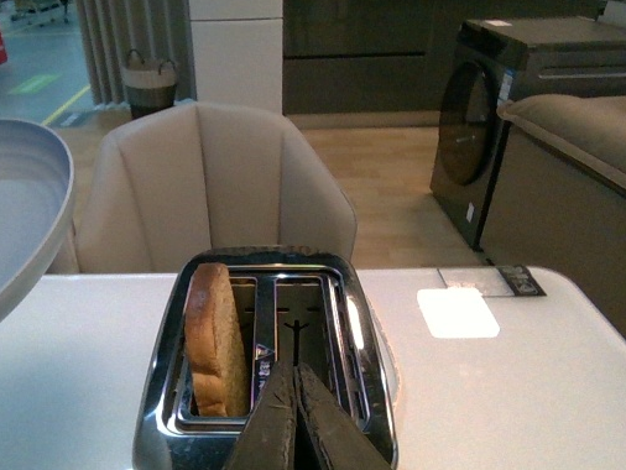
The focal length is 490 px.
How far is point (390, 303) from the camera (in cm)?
68.1
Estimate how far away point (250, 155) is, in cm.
91.3
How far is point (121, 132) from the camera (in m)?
0.873
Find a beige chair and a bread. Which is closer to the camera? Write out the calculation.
Beige chair: at (214, 177), depth ≈ 92.5 cm
Bread: at (217, 339), depth ≈ 30.6 cm
Comparison: 30.6 < 92.5
Answer: bread
